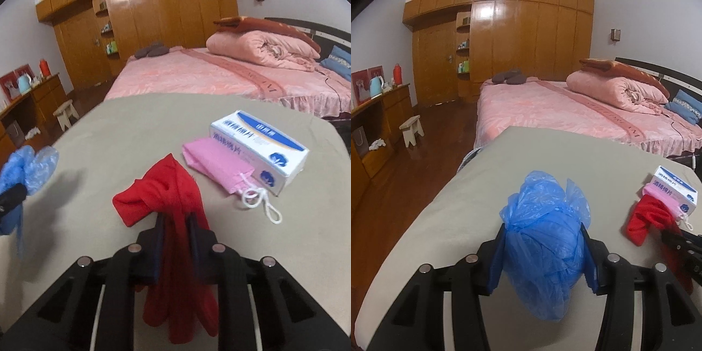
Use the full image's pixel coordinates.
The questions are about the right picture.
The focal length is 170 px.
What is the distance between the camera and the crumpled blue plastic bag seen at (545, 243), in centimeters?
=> 8.9 centimeters.
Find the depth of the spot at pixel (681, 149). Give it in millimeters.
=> The spot at pixel (681, 149) sits about 777 millimeters away.
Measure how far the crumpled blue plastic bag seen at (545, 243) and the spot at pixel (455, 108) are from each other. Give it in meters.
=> 3.026 meters or so.
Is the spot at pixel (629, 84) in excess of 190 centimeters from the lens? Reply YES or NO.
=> NO
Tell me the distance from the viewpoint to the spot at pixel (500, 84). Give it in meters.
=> Approximately 1.498 meters.
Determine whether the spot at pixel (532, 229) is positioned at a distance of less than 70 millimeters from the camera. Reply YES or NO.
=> NO
